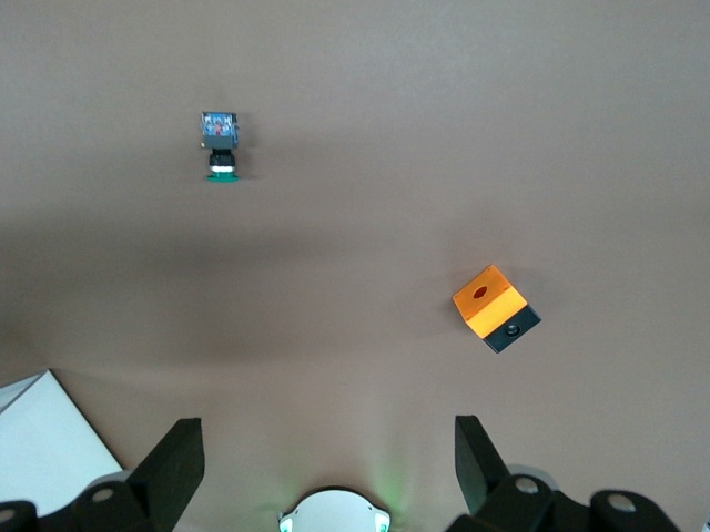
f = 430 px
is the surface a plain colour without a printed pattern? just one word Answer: yes
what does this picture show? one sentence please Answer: a gripper's dark fingers are over a plain greyish-beige surface with an orange and black block, a small blue and black part with a green end, and some white objects near the bottom.
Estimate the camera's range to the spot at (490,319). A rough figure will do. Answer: The spot at (490,319) lies at roughly 53 cm from the camera.
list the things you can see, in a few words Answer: orange and black block, small blue component, white objects, black gripper fingers
